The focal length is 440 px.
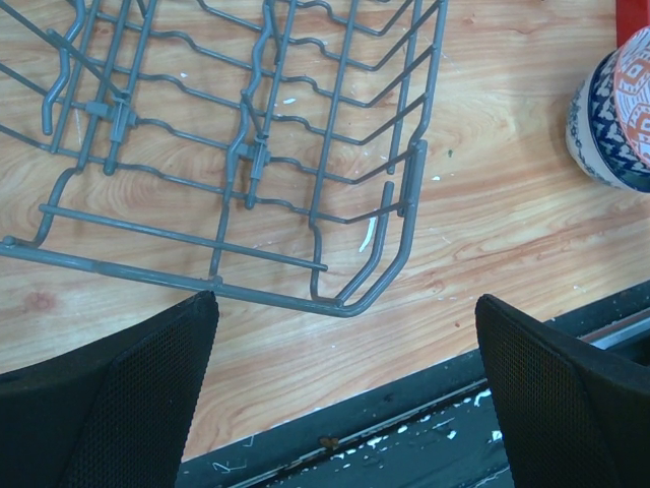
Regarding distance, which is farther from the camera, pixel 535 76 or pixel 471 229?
pixel 535 76

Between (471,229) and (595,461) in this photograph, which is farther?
(471,229)

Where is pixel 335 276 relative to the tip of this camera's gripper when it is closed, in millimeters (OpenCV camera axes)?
(1, 2, 159)

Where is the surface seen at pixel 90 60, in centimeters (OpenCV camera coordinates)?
(-13.9, -10.9, 26.7)

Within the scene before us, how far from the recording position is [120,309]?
0.870 ft

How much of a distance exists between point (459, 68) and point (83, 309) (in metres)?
0.324

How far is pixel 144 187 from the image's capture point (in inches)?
10.82

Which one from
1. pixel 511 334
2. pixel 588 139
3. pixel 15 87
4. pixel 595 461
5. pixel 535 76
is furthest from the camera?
pixel 535 76

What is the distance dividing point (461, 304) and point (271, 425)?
16.6 cm

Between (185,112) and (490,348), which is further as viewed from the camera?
(185,112)

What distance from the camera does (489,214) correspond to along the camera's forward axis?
352mm

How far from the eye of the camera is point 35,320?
9.90 inches

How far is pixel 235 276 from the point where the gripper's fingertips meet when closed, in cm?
15.2

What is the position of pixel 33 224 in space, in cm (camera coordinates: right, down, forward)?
(-16.6, -1.1, 25.5)

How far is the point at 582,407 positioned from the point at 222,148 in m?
0.258

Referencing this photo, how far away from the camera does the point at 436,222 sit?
1.102ft

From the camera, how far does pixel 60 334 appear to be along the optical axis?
255 mm

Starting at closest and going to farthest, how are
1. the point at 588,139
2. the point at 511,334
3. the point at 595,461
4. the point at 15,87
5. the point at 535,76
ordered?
1. the point at 595,461
2. the point at 511,334
3. the point at 15,87
4. the point at 588,139
5. the point at 535,76

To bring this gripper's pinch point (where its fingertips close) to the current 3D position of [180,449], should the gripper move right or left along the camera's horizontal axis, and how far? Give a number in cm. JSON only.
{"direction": "left", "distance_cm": 4.6}

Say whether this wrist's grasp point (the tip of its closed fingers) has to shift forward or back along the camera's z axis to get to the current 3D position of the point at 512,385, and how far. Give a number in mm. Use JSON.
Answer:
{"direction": "back", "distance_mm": 37}

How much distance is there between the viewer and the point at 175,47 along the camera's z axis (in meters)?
0.287

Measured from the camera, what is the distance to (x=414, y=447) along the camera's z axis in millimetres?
316

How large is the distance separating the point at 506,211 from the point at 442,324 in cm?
11.1

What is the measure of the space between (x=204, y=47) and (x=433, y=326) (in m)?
0.253

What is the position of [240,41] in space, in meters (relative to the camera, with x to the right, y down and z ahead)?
(-0.057, -0.137, 0.300)

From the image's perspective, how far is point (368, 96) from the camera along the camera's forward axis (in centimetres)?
32.7

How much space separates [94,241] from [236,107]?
4.78 inches
